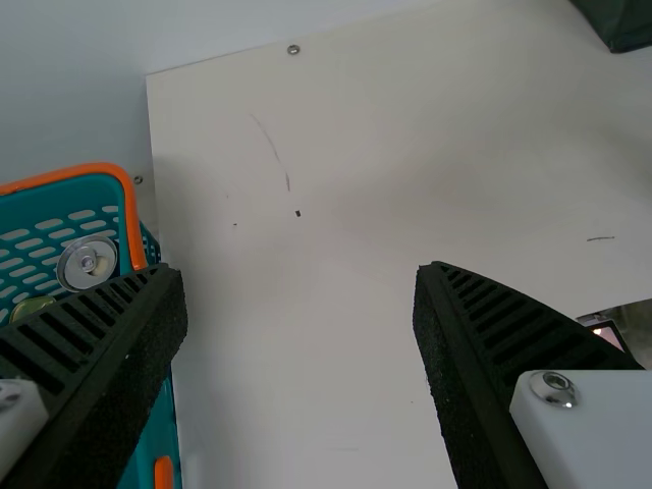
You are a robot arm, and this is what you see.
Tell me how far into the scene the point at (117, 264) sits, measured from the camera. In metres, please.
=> 0.34
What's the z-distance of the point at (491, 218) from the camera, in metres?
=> 0.34
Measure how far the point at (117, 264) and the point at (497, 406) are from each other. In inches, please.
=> 14
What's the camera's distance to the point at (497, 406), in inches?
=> 3
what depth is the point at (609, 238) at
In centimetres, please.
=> 33
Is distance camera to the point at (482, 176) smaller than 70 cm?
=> yes
